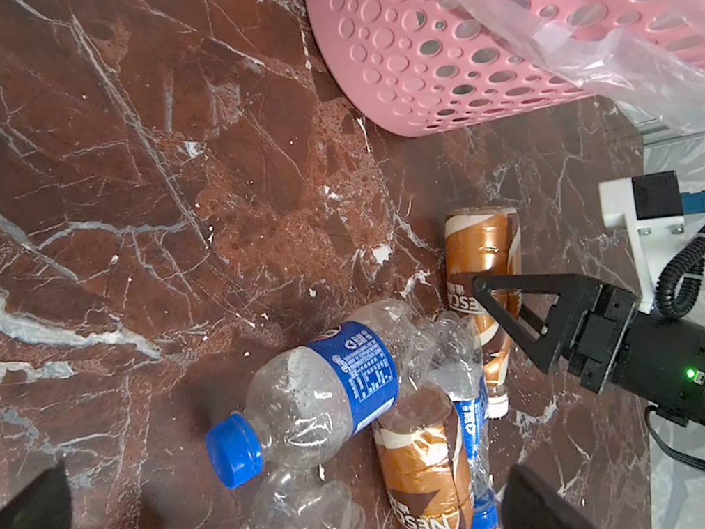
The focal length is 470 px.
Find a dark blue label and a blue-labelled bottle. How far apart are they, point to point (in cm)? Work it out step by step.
Dark blue label: at (360, 359), depth ≈ 27.6 cm
Blue-labelled bottle: at (327, 385), depth ≈ 25.7 cm
Gap in the image plane ≈ 2.2 cm
Depth gap = 27.6 - 25.7 = 1.9 cm
Distance = √(gap in the image plane² + depth gap²) = √(2.2² + 1.9²) = 2.9 cm
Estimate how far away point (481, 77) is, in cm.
28.9
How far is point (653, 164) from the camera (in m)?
0.81
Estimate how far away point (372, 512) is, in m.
0.34
